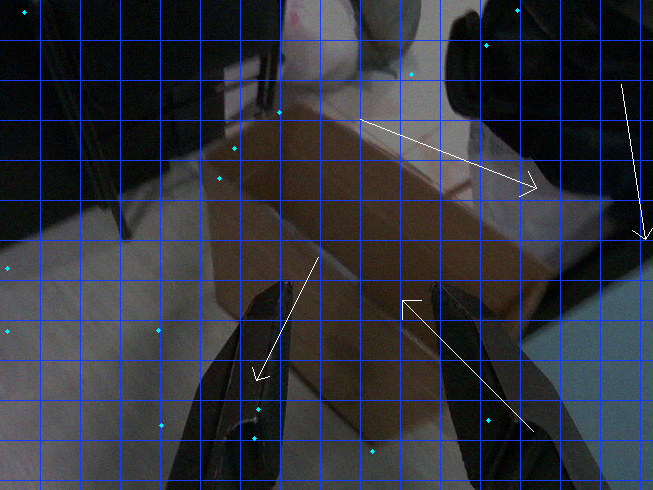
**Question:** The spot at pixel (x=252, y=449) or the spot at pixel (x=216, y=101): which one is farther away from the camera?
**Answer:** spot at pixel (x=216, y=101)

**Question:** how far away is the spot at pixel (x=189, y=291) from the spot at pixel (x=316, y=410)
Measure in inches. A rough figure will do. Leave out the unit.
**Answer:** 13

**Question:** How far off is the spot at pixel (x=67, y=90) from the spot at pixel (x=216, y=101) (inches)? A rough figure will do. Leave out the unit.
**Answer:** 15

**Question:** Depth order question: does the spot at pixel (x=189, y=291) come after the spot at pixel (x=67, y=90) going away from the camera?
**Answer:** yep

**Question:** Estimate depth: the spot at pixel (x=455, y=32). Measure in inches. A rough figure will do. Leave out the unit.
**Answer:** 28

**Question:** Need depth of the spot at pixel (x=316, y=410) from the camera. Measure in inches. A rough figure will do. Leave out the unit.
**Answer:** 29

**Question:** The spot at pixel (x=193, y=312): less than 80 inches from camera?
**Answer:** yep

